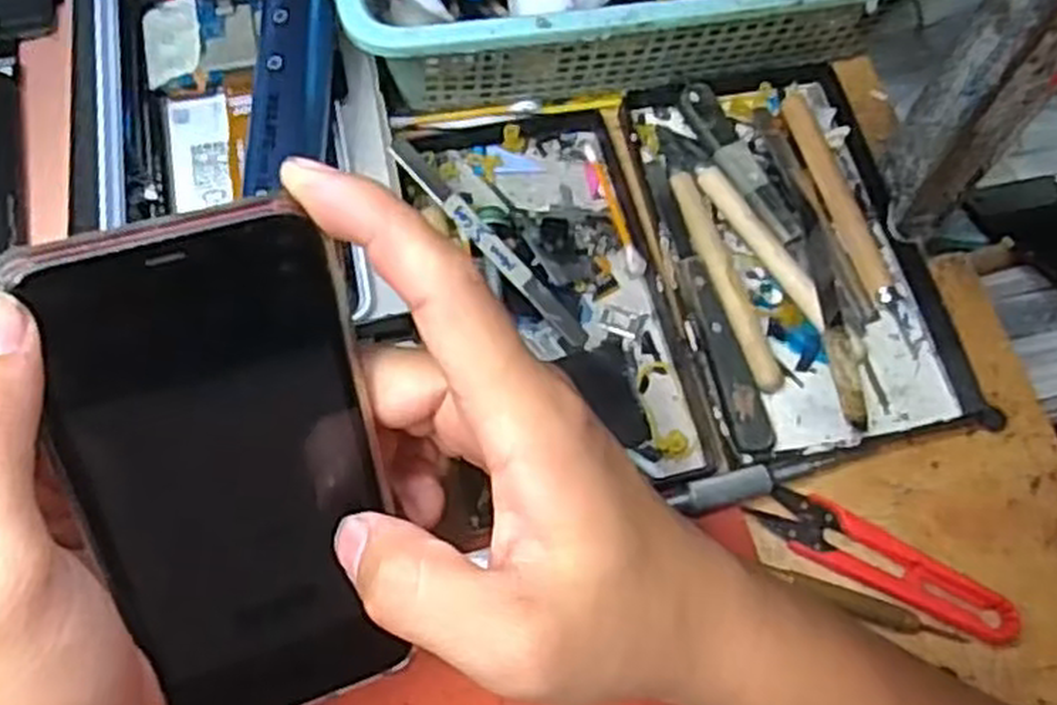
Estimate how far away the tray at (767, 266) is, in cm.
38.9
